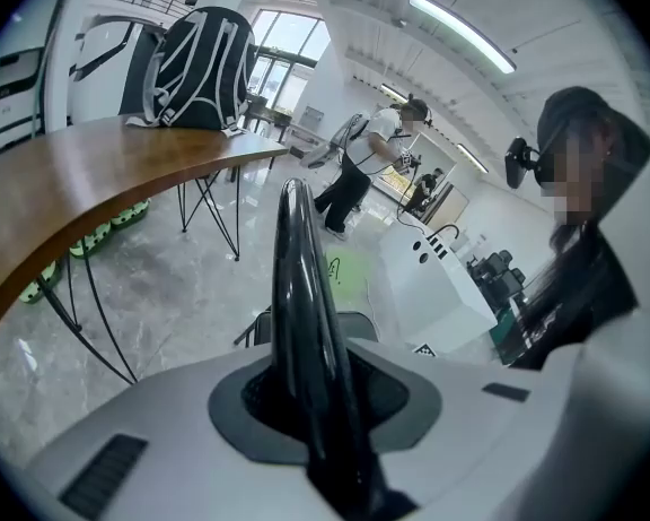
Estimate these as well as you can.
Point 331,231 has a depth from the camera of 1.88 metres.
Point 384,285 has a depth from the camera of 1.68 metres.
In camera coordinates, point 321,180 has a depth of 3.19 metres.
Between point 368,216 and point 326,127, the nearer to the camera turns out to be point 368,216.
